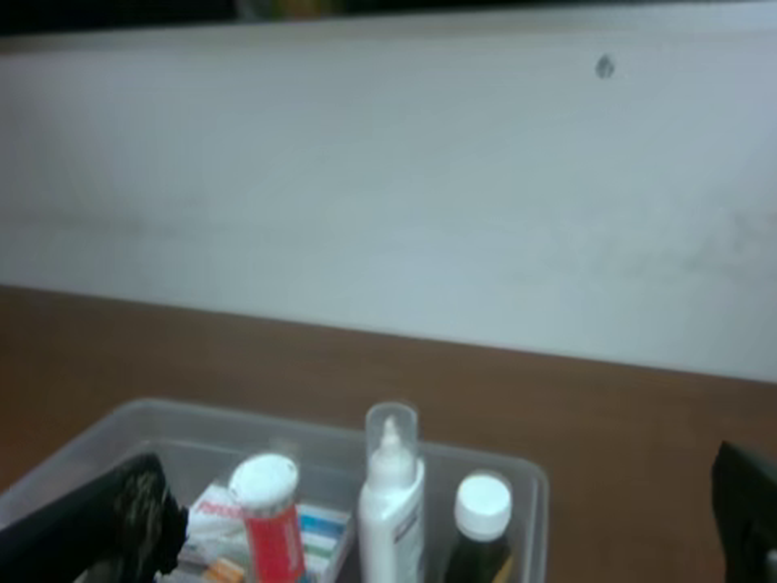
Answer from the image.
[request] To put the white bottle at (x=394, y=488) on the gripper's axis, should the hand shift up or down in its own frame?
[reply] In the end effector's frame, the vertical direction toward the white bottle at (x=394, y=488) is down.
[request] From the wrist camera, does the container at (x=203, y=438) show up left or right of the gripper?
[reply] Looks like left.
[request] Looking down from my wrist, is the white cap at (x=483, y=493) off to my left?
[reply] No
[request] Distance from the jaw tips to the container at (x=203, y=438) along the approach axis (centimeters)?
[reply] Approximately 24.9 centimeters.
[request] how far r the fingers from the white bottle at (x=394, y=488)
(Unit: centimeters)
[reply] The fingertips are 22.9 centimeters from the white bottle at (x=394, y=488).
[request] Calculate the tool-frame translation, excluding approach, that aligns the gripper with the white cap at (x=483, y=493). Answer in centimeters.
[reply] To line the gripper up with the white cap at (x=483, y=493) in its own frame, it should move 3.4 centimeters to the right and 15.2 centimeters down.
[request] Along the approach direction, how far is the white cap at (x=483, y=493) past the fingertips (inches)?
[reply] I'd say 5.7 inches.
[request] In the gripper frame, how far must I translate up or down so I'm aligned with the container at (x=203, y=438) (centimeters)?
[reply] The gripper's vertical error to the container at (x=203, y=438), expressed in its own frame, is 20.3 centimeters down.
